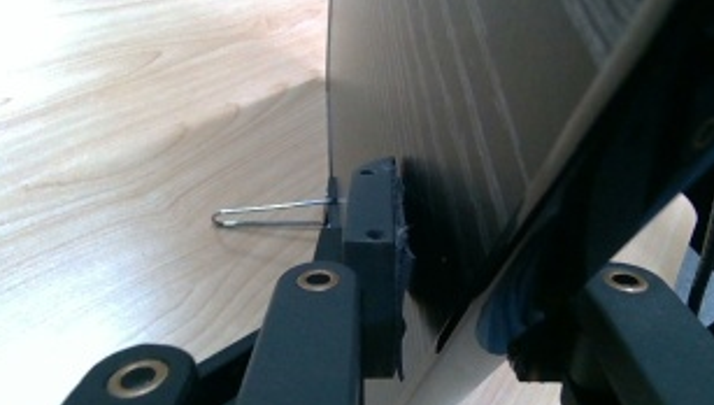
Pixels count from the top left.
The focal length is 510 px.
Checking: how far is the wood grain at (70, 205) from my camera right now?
I'd estimate 0.279 m.
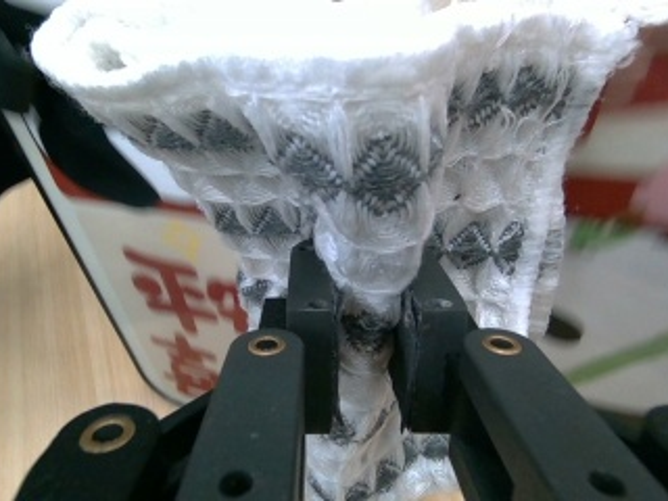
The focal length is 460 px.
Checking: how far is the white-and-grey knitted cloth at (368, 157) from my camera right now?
I'd estimate 0.068 m.
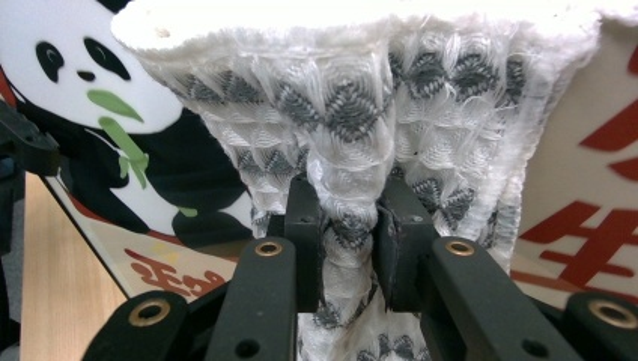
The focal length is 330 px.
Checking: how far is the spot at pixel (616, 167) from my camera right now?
I'd estimate 0.098 m.
